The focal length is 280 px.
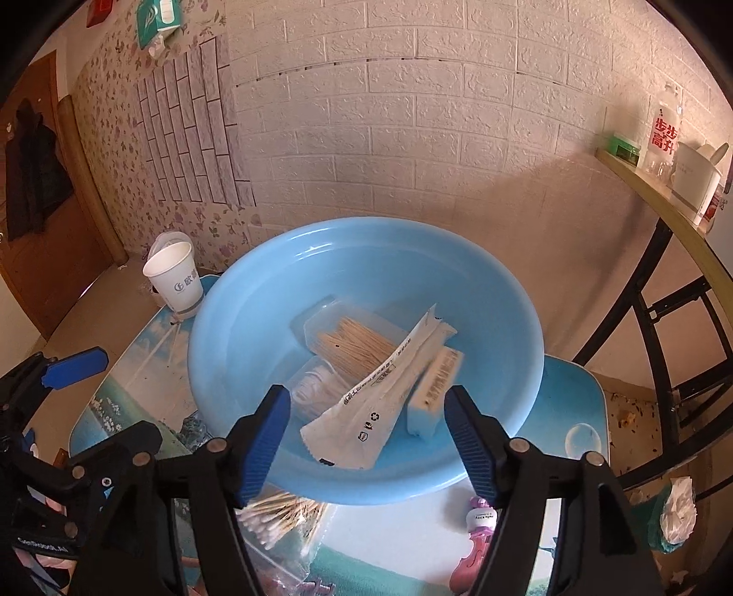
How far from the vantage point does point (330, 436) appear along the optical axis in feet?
0.56

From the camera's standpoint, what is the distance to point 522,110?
14.50 inches

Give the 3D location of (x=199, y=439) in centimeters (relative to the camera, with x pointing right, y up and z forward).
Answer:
(-15.5, -11.6, 20.8)

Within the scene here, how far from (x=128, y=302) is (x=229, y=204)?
1.00 meters

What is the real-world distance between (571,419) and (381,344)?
0.21 meters

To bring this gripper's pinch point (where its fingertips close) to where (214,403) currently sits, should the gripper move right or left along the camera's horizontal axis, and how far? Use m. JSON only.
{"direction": "left", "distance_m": 0.087}

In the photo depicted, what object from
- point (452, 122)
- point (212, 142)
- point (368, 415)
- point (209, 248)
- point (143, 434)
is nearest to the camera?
point (143, 434)

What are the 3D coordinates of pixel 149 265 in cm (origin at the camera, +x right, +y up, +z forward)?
(-28.2, 6.4, 27.8)

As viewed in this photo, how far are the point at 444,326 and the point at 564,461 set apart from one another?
0.19 m

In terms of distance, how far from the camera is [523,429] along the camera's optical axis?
0.693ft

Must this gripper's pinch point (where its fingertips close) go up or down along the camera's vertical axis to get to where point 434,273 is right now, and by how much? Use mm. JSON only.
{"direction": "up", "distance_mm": 77}

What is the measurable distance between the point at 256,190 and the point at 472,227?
24.89 inches

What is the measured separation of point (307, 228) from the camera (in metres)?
0.27

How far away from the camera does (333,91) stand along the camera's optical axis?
47.5 cm

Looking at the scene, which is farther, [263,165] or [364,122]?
[263,165]

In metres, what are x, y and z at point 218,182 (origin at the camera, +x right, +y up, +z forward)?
(-0.502, 0.447, 0.777)

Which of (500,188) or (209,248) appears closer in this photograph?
(500,188)

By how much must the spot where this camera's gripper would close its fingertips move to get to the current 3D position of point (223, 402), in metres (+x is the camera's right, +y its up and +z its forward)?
(-0.086, -0.015, 0.015)

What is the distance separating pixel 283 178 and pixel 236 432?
76.5 centimetres

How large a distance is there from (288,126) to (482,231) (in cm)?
54.7

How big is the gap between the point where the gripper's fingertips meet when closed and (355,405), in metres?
0.07

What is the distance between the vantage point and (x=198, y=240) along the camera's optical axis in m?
1.05

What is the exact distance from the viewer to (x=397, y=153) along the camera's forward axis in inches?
21.43

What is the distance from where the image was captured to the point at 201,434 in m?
0.21

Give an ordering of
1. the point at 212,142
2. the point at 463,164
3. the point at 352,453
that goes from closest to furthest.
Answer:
1. the point at 352,453
2. the point at 463,164
3. the point at 212,142

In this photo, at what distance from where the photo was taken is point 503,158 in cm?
46.0
